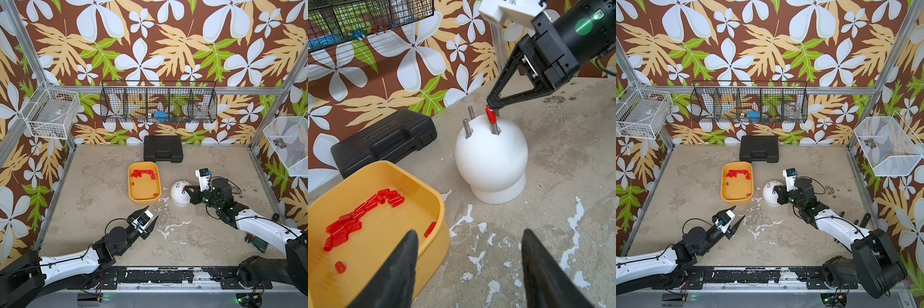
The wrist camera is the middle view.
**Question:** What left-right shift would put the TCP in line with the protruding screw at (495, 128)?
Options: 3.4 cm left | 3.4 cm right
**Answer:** 3.4 cm right

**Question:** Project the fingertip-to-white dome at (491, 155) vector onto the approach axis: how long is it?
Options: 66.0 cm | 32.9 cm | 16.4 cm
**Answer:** 16.4 cm

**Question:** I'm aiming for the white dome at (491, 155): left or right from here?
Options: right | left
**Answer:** right

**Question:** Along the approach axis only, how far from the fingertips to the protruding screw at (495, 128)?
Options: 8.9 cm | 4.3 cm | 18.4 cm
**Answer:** 18.4 cm

